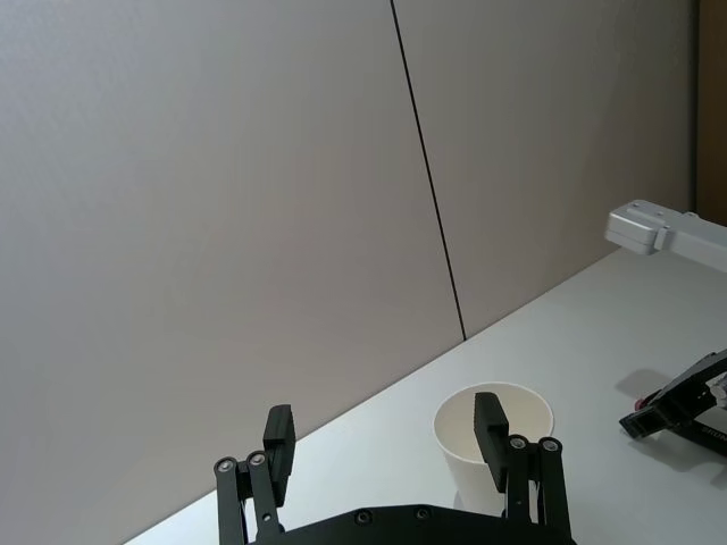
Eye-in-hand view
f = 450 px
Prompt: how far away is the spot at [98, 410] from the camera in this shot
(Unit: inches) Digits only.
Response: 16.8

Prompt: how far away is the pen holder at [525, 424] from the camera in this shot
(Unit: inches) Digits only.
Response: 14.0

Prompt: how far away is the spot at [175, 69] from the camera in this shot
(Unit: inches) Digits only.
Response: 16.1

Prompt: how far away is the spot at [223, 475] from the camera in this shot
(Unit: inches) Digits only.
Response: 6.1

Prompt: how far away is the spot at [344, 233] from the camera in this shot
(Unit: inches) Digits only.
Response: 20.8

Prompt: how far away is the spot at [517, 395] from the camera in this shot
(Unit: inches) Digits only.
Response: 14.2

